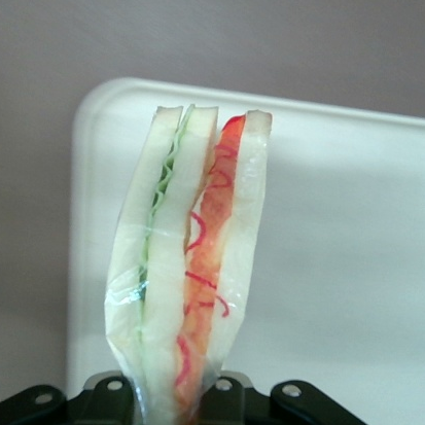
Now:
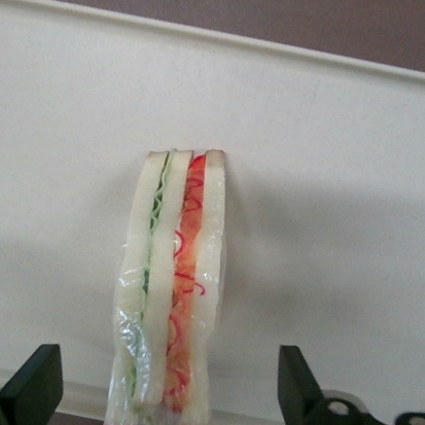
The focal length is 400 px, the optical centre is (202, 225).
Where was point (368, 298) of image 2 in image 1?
out of view
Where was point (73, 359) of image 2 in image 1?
hidden
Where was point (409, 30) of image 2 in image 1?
out of view
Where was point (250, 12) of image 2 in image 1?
[409, 92]
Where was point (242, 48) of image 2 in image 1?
[400, 125]
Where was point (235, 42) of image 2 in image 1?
[394, 120]
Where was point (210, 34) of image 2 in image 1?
[372, 114]
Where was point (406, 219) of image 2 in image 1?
out of view
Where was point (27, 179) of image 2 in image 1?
hidden
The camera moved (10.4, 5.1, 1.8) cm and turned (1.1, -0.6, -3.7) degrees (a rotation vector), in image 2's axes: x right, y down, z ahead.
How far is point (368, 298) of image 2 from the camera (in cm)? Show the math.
Same point in image 1: out of view, so can't triangulate
Depth by eye ≈ 26.1 cm
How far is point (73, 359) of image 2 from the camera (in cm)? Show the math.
Same point in image 1: hidden, so can't triangulate
Depth by eye ≈ 28.6 cm
